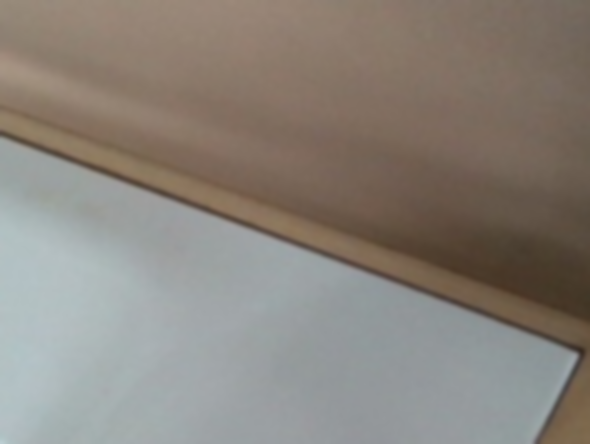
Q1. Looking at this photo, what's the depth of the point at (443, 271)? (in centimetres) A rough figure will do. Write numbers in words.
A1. Twenty-three centimetres

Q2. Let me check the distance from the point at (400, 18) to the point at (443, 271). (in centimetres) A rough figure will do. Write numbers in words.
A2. Seven centimetres

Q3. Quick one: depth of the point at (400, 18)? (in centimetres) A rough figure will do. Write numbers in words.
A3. Twenty centimetres

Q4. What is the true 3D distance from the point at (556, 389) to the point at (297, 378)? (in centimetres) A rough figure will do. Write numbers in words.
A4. Six centimetres

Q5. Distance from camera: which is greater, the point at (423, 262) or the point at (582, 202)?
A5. The point at (423, 262)

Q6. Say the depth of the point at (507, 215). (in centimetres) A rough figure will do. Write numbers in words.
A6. Twenty-one centimetres

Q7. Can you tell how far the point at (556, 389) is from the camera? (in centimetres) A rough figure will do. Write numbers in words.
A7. Nineteen centimetres

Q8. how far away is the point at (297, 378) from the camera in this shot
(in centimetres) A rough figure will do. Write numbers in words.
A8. Twenty centimetres

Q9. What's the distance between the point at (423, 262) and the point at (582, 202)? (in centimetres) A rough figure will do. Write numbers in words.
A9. Five centimetres

